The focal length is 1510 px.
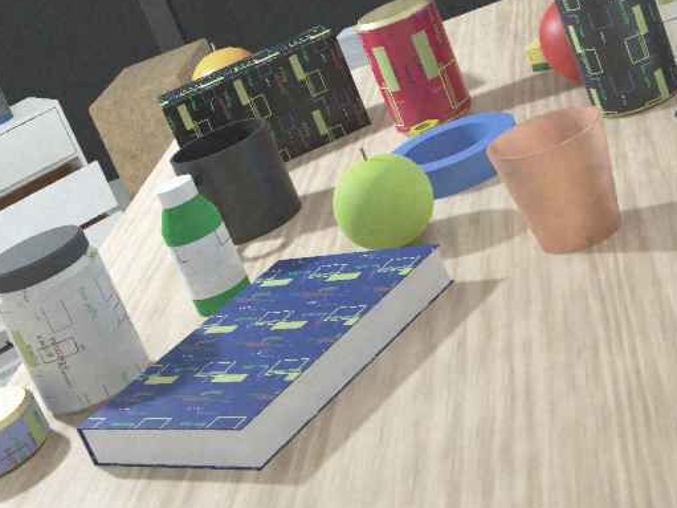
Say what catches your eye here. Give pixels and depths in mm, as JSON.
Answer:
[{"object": "can", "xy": [414, 63], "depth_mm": 1334}, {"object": "bottle", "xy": [200, 246], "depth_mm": 1117}, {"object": "mug", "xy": [241, 178], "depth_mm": 1256}]

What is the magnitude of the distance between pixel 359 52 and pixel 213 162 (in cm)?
49.2

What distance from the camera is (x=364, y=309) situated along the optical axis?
948 mm

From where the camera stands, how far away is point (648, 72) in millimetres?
1166

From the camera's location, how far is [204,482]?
2.889ft

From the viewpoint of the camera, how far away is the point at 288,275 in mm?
1065

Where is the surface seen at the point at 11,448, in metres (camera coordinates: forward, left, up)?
(1.004, 0.218, -0.129)

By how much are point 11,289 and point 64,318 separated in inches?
1.61

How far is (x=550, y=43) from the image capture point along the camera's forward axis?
50.40 inches

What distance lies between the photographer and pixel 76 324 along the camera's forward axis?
3.384ft

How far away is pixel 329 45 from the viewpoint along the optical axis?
1.435 m

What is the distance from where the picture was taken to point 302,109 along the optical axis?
1447 mm

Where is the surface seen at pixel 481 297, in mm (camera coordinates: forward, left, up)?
(970, -92, -28)

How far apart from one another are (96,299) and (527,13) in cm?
75.1

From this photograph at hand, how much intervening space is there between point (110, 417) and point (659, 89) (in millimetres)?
504

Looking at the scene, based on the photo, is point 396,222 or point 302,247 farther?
point 302,247

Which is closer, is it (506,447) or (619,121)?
(506,447)
